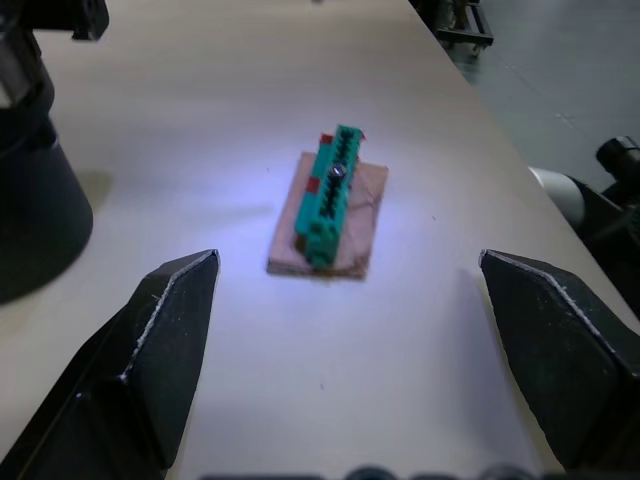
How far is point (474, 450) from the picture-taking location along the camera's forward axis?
0.084 m

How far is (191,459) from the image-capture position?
7.8 centimetres

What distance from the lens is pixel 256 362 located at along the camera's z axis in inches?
3.69

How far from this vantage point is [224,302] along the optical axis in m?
0.104

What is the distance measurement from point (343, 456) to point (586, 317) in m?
0.054

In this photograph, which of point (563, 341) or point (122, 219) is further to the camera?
point (122, 219)

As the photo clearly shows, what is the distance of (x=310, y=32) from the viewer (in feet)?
0.732

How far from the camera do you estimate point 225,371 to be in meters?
0.091

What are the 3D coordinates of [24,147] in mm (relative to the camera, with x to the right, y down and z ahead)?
(-63, -19, 82)

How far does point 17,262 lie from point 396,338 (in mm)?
94

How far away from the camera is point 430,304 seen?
0.108m

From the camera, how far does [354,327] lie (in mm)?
102

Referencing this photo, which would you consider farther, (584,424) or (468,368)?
(468,368)

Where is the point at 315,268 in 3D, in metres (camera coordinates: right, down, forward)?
(-0.001, 0.009, 0.111)

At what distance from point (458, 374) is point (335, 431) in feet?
0.110

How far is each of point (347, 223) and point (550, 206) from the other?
0.075 m

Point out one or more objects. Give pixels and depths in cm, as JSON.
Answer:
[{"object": "small green-and-tan rectangle", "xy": [332, 211], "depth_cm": 10.9}]
